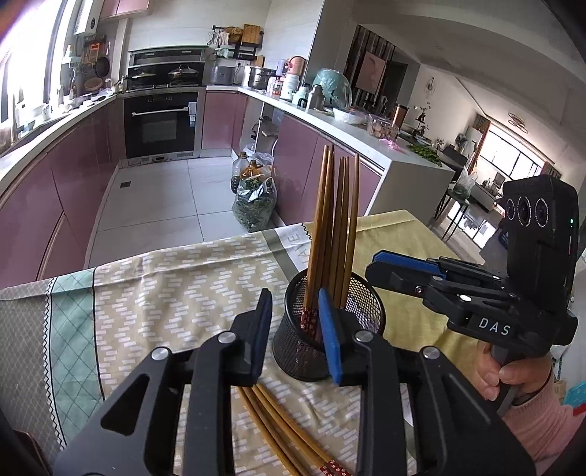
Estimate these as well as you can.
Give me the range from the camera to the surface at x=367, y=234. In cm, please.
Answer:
Around 44.1 centimetres
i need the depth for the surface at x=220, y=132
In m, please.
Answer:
Around 2.143 metres
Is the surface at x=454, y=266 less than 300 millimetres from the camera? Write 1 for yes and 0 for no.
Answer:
1
